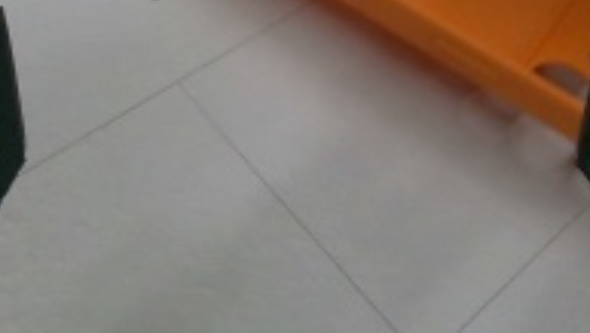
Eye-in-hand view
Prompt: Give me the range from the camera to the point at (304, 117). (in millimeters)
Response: 177 millimeters

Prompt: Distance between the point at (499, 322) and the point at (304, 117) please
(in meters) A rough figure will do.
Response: 0.07 meters

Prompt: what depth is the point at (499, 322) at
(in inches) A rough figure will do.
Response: 6 inches

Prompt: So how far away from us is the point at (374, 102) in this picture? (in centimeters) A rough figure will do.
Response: 18 centimeters

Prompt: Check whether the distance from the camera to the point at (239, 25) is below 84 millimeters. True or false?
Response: false

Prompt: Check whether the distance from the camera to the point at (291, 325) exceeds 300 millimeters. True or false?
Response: false

